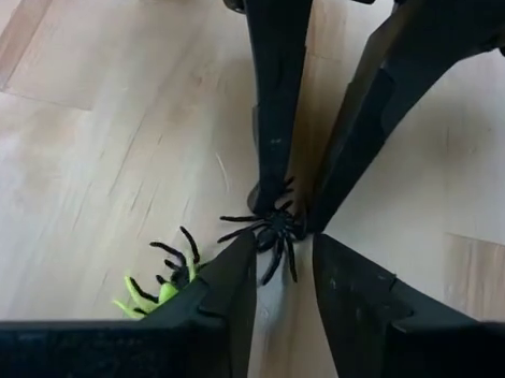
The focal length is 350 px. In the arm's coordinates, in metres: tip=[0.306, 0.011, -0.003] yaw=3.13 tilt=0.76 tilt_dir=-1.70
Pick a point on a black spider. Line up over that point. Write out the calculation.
Black spider: pixel (272, 231)
Where the gripper would land: (284, 251)
Error right in the image ~ -0.004 m
Error up in the image ~ 0.006 m
Image right, in the arm's axes = (cos(yaw), sin(yaw)) = (cos(3.13), sin(3.13)) = (-1.000, 0.012)
Image up, in the arm's axes = (-sin(yaw), cos(yaw)) = (-0.012, -1.000)
Move = error right * image right + error up * image up = -0.004 * (-1.000, 0.012) + 0.006 * (-0.012, -1.000) = (0.004, -0.006) m
Goal = tip + move = (0.306, 0.011) + (0.004, -0.006) = (0.310, 0.005) m
Distance to move = sqrt(0.004**2 + (-0.006)**2) = 0.007 m
Lined up before the move (within 0.02 m)? 0.007 < 0.02, so yes
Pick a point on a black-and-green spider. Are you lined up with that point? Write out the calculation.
Black-and-green spider: pixel (160, 279)
Where the gripper would land: (284, 251)
Error right in the image ~ -0.038 m
Error up in the image ~ -0.009 m
Image right, in the arm's axes = (cos(yaw), sin(yaw)) = (cos(3.13), sin(3.13)) = (-1.000, 0.012)
Image up, in the arm's axes = (-sin(yaw), cos(yaw)) = (-0.012, -1.000)
Move = error right * image right + error up * image up = -0.038 * (-1.000, 0.012) + (-0.009) * (-0.012, -1.000) = (0.038, 0.009) m
Goal = tip + move = (0.306, 0.011) + (0.038, 0.009) = (0.344, 0.020) m
Distance to move = sqrt(0.038**2 + 0.009**2) = 0.039 m
Lined up (within 0.02 m)? 0.039 >= 0.02, so no
